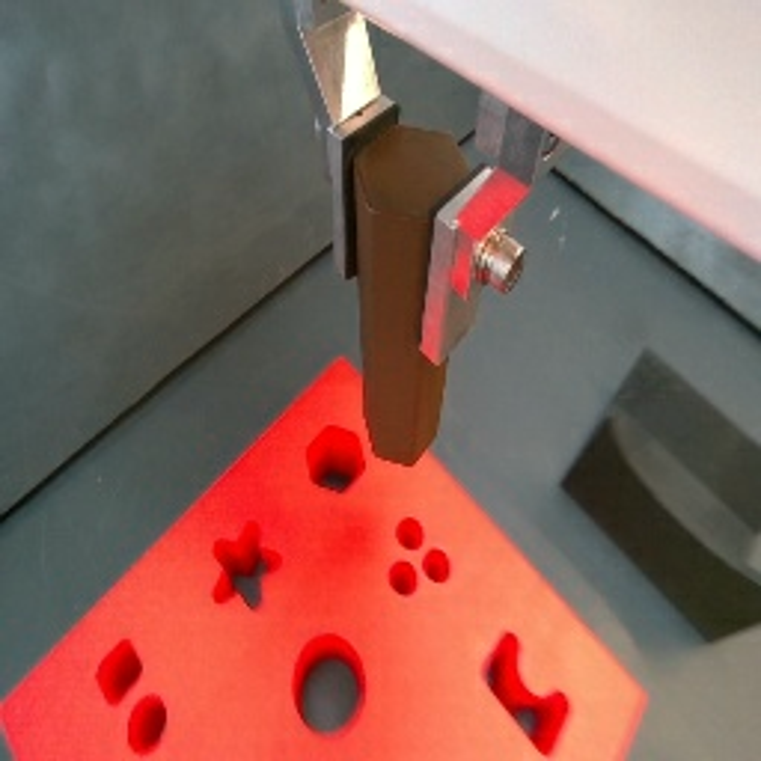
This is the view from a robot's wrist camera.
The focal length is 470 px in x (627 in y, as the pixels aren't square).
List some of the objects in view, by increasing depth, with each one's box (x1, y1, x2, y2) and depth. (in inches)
red board with holes: [0, 363, 645, 761]; 10.3 in
black curved block: [565, 354, 761, 639]; 13.5 in

